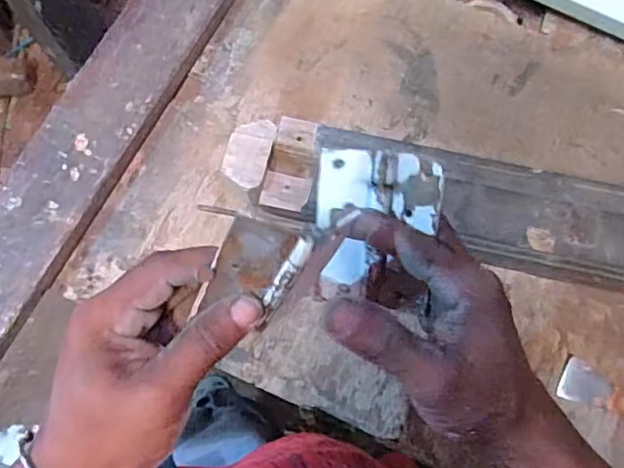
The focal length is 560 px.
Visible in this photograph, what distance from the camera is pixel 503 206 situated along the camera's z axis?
0.590m

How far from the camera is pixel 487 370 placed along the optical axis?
0.271m

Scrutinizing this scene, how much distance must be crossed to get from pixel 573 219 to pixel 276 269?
1.420 ft

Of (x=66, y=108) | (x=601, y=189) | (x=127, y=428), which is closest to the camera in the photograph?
(x=127, y=428)

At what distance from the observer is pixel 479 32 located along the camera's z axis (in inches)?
28.19

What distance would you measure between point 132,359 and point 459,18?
62.7 cm

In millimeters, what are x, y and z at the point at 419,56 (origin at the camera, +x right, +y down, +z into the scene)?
(138, -228, 714)

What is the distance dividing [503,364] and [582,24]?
0.653m

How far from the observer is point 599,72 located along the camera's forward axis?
697 millimetres

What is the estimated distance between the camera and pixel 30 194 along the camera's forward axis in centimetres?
64.2

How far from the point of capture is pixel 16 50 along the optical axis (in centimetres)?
147.2

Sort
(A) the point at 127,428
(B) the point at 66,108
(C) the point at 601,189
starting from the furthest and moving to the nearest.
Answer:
(B) the point at 66,108 > (C) the point at 601,189 > (A) the point at 127,428

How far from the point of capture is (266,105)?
0.701m

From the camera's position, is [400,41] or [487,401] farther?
[400,41]

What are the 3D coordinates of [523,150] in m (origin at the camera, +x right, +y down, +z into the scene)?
(0.260, -0.103, 0.676)

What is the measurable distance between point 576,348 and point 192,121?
52.5 centimetres

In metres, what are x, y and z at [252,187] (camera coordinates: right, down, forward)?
(-0.066, -0.051, 0.626)

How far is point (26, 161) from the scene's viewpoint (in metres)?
0.654

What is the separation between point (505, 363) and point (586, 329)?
1.311 ft

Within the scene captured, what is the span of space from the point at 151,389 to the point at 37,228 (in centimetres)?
43.6

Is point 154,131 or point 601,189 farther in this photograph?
point 154,131

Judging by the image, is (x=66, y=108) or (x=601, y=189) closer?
(x=601, y=189)

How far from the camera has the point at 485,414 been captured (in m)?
0.267
